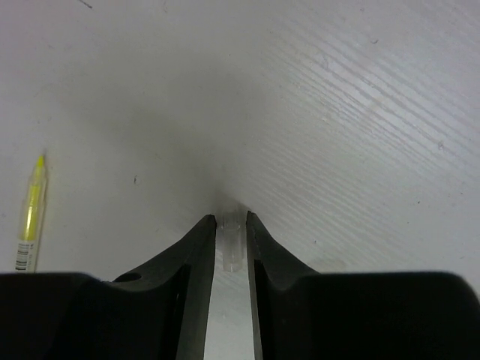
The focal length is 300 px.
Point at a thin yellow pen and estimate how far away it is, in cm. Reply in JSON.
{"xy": [31, 213], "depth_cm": 15.6}
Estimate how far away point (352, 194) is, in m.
0.14
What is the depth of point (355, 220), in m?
0.15
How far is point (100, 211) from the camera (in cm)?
15.5
